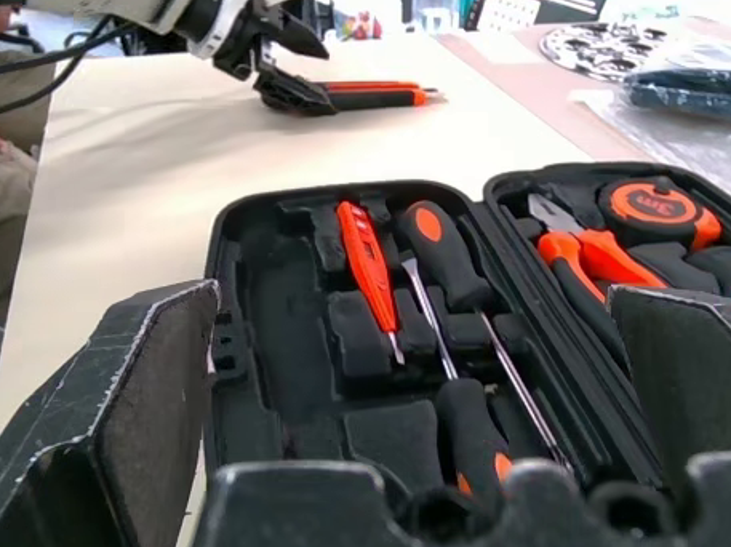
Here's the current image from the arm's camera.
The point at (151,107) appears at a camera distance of 54.2 cm.
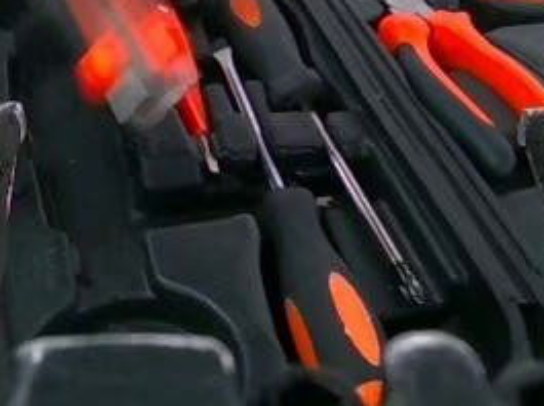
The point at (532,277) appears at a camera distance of 24.4 cm.
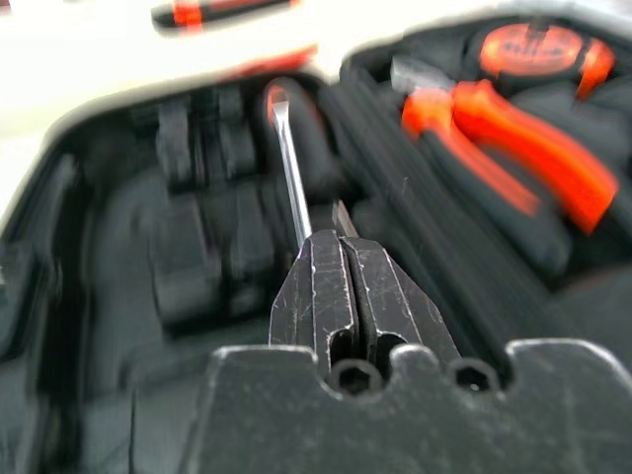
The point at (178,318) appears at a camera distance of 12.5 cm.
